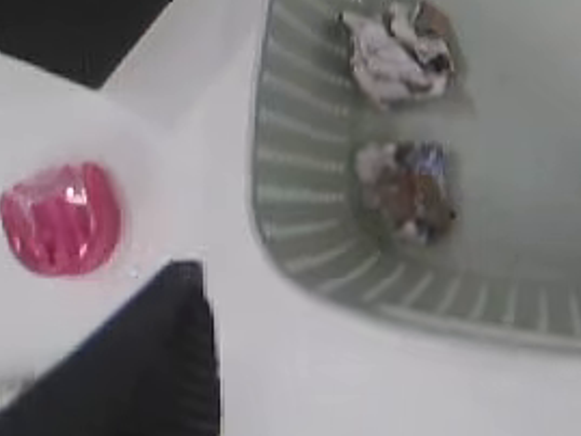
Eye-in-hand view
**Question:** What's the camera's distance to point (247, 232)? Use metres. Digits only.
**Answer:** 0.405

**Question:** So how far is point (342, 72) from point (22, 78)? Use metres. Digits only.
**Answer:** 0.130

**Question:** depth from camera for point (227, 104)
Use metres. Digits only.
**Answer:** 0.409

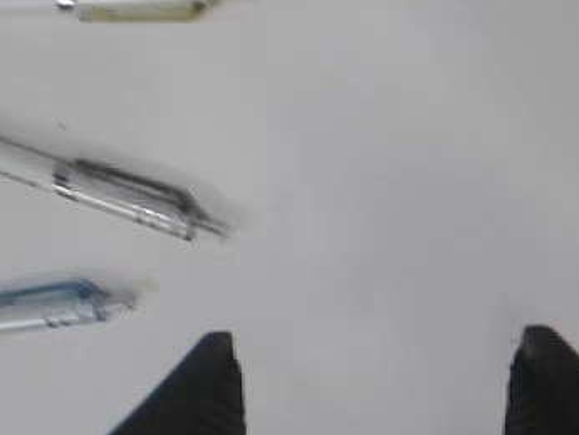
**Question:** What's the camera's distance to point (302, 224)? Use metres. Digits only.
**Answer:** 0.288

**Question:** So how far is point (302, 224) from point (511, 34)? Use metres. Digits only.
**Answer:** 0.095

**Question:** depth from camera for point (519, 98)
Use metres. Digits only.
**Answer:** 0.262

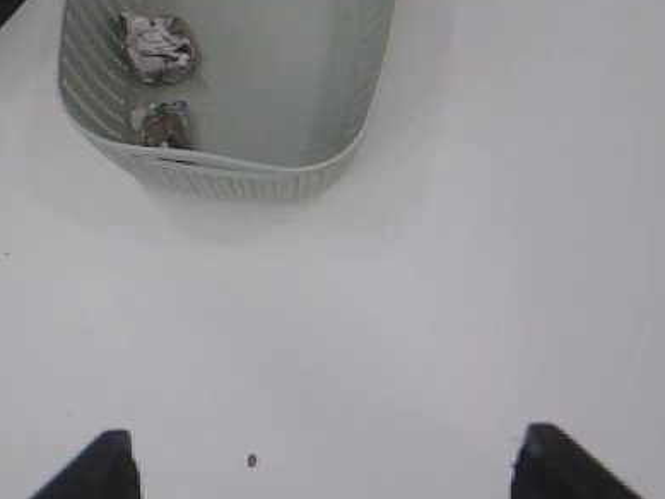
**Question:** What's the camera's distance to point (277, 453)? Use metres. Digits only.
**Answer:** 0.440

**Question:** So how far is point (277, 453) from point (117, 152)? Use metres. Digits only.
**Answer:** 0.175

**Question:** depth from camera for point (137, 209)
Use metres. Digits only.
**Answer:** 0.472

